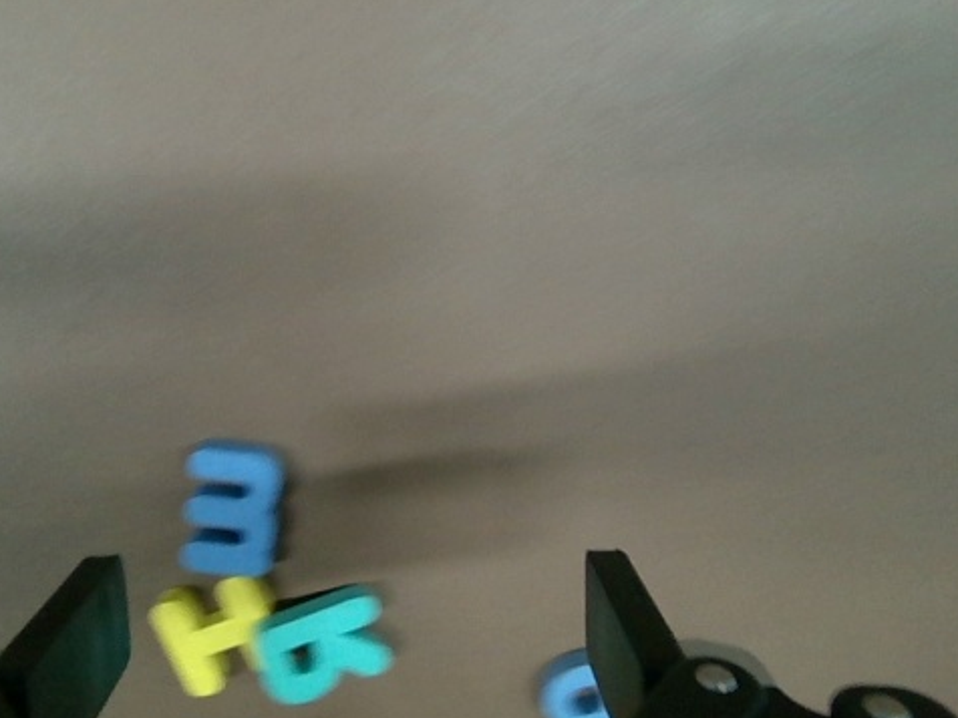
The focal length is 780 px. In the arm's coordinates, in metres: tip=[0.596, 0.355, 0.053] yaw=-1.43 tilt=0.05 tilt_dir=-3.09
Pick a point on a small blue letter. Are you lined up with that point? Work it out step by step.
Small blue letter: pixel (576, 694)
Where the gripper would land: (369, 458)
Offset right in the picture ≈ 0.061 m
Offset up in the picture ≈ -0.075 m
Picture right, in the arm's axes = (cos(yaw), sin(yaw)) = (cos(-1.43), sin(-1.43)) = (0.140, -0.990)
Picture up, in the arm's axes = (-sin(yaw), cos(yaw)) = (0.990, 0.140)
Move = offset right × picture right + offset up × picture up = 0.061 × (0.140, -0.990) + (-0.075) × (0.990, 0.140) = (-0.066, -0.071) m
Goal = tip + move = (0.596, 0.355) + (-0.066, -0.071) = (0.530, 0.284) m
Length of the move = √((-0.066)² + (-0.071)²) = 0.097 m
Lined up (within 0.02 m)? 0.097 ≥ 0.02, so no
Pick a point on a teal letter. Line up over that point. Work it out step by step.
Teal letter: pixel (325, 640)
Where the gripper would land: (369, 458)
Offset right in the picture ≈ -0.013 m
Offset up in the picture ≈ -0.051 m
Picture right, in the arm's axes = (cos(yaw), sin(yaw)) = (cos(-1.43), sin(-1.43)) = (0.140, -0.990)
Picture up, in the arm's axes = (-sin(yaw), cos(yaw)) = (0.990, 0.140)
Move = offset right × picture right + offset up × picture up = -0.013 × (0.140, -0.990) + (-0.051) × (0.990, 0.140) = (-0.052, 0.006) m
Goal = tip + move = (0.596, 0.355) + (-0.052, 0.006) = (0.544, 0.361) m
Length of the move = √((-0.052)² + 0.006²) = 0.052 m
Lined up already (within 0.02 m)? 0.052 ≥ 0.02, so no
